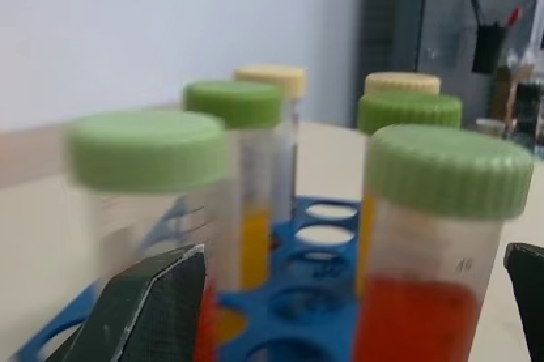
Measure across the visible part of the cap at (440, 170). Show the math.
Physical span ≈ 3.4 cm
Edges: (368, 156), (527, 188)
Apparent span = √((527 − 368)² + (188 − 156)²) = 162 px
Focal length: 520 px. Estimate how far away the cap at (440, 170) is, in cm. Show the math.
Distance = focal length × physical span ÷ apparent span = 520 × 3.4 ÷ 162 = 10.9 cm
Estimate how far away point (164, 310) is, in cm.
7.8
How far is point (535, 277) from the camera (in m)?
0.10
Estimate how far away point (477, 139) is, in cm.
12.1
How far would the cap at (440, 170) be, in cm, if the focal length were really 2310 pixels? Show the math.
Distance = focal length × physical span ÷ apparent span = 2310 × 3.4 ÷ 162 = 48.5 cm
